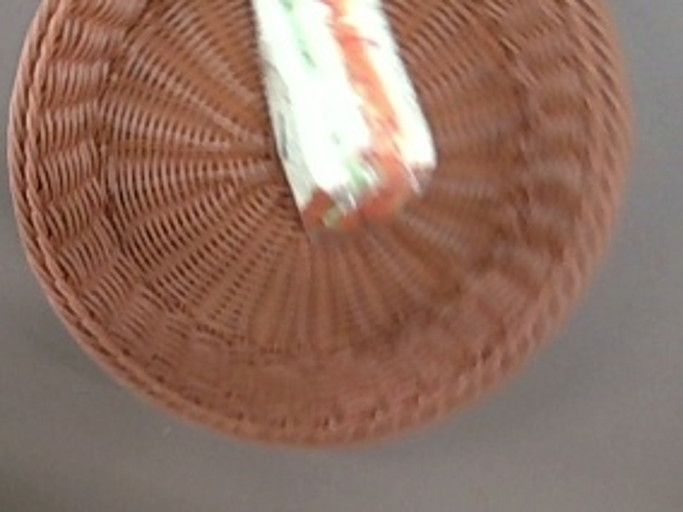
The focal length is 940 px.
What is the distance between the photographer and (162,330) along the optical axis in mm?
503

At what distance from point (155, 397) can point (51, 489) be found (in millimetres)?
123

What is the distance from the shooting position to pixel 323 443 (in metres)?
0.491

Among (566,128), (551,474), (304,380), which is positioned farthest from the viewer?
(551,474)

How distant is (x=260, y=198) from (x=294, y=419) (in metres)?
0.120

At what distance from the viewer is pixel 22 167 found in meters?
0.452

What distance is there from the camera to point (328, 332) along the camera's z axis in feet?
1.713

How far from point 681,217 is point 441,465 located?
0.615ft

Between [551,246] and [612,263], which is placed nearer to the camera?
[551,246]

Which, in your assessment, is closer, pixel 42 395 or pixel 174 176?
pixel 174 176

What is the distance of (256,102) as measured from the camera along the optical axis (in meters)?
0.496

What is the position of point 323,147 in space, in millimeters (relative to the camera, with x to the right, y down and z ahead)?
(-9, -43, 395)

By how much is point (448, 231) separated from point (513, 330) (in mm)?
65

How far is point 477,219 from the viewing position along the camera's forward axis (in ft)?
1.689

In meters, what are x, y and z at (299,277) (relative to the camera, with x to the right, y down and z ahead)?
(-0.024, 0.012, 0.516)

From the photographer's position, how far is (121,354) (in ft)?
1.570

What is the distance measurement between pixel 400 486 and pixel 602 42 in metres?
0.266

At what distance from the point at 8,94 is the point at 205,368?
0.598ft

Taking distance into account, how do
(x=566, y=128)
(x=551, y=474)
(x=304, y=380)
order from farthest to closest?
(x=551, y=474)
(x=304, y=380)
(x=566, y=128)

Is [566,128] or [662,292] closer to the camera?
[566,128]

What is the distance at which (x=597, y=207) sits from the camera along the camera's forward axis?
472 millimetres

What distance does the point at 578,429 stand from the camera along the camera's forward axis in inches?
21.95

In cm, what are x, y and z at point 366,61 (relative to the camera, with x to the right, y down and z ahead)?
(0.9, -8.0, 41.1)
